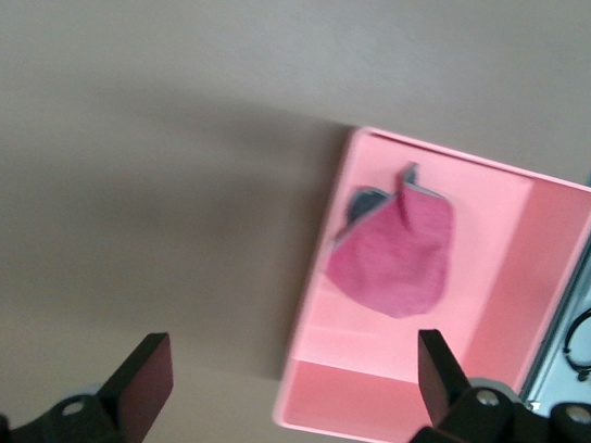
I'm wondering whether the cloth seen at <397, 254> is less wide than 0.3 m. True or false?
True.
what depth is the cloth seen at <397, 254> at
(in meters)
The range from the camera to the cloth seen at <397, 254> is 0.465 m.
